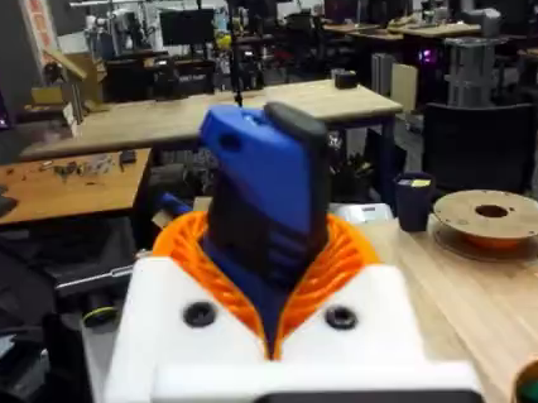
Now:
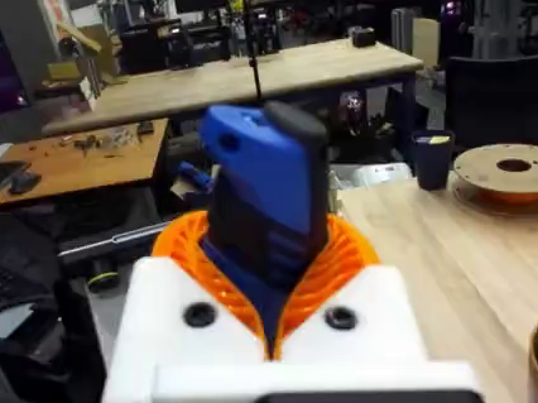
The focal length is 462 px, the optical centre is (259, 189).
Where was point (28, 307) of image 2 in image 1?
[9, 339]
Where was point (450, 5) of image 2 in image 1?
[427, 53]
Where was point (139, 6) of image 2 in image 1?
[127, 37]
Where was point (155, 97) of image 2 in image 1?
[139, 127]
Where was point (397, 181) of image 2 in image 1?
[377, 221]
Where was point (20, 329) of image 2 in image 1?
[1, 362]
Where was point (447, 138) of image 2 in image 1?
[428, 181]
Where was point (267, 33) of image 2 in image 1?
[251, 70]
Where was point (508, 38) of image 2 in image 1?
[481, 88]
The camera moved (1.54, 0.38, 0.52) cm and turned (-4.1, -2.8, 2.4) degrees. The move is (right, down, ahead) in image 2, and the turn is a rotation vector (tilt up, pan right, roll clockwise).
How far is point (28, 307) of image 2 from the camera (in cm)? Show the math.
In image 1: (9, 339)
Lens distortion: small
With the camera's turn undone = (9, 339) rotated by (4.1, 2.8, -2.4) degrees = (48, 309)
Shift in x = 48 - 28 = 20 px
Pixels from centre = 48 - 259 = -211 px
Depth = (focal length * move right - pixels from centre * move ahead) / shift = (462 * 1.54 - (-211) * 0.52) / 20 = (711.48 - (-109.72)) / 20 = 821.2 / 20 = 41.1 cm
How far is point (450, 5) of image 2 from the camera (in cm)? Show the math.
In image 1: (427, 53)
Lens distortion: small
With the camera's turn undone = (427, 53) rotated by (4.1, 2.8, -2.4) degrees = (451, 5)
Shift in x = 451 - 450 = 1 px, too small to triangulate
Depth: about 393.0 cm
